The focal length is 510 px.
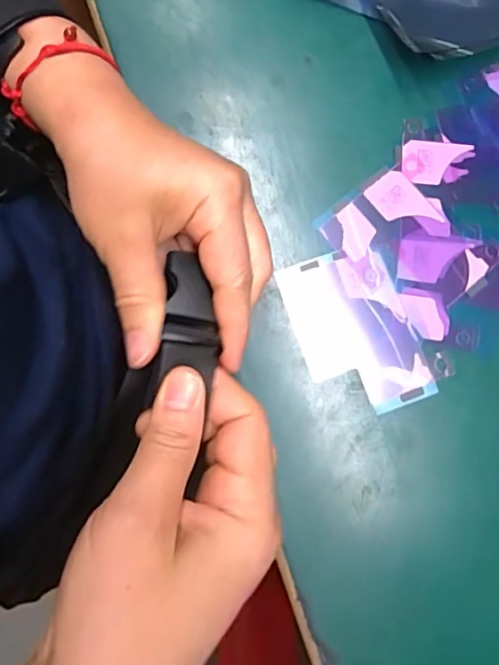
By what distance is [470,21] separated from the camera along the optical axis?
257 millimetres

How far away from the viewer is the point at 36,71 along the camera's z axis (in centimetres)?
20.5

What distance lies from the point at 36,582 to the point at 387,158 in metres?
0.307

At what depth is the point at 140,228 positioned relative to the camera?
0.683 ft

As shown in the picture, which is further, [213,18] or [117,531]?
[213,18]

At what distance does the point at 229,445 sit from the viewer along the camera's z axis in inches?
8.45

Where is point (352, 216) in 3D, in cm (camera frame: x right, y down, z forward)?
(5.8, -6.8, 27.5)

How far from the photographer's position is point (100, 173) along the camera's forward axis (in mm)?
201

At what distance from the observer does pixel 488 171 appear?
0.906 feet

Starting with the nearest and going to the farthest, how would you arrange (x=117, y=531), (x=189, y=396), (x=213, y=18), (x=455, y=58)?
(x=117, y=531)
(x=189, y=396)
(x=455, y=58)
(x=213, y=18)

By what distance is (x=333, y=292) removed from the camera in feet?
0.921

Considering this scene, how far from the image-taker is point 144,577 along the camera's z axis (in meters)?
0.186

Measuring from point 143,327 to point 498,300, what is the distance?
189 mm

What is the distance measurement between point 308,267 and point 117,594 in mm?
167

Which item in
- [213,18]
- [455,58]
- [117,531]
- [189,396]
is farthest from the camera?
[213,18]

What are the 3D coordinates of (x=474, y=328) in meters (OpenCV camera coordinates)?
(0.121, -0.008, 0.281)

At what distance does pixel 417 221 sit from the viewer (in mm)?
276

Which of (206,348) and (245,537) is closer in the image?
(245,537)

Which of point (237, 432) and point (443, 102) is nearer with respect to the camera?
point (237, 432)

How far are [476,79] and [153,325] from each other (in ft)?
0.761

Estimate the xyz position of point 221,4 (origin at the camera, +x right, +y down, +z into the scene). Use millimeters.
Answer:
(-42, -509, 680)

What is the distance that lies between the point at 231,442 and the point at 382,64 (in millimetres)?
224

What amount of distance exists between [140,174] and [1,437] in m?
0.159
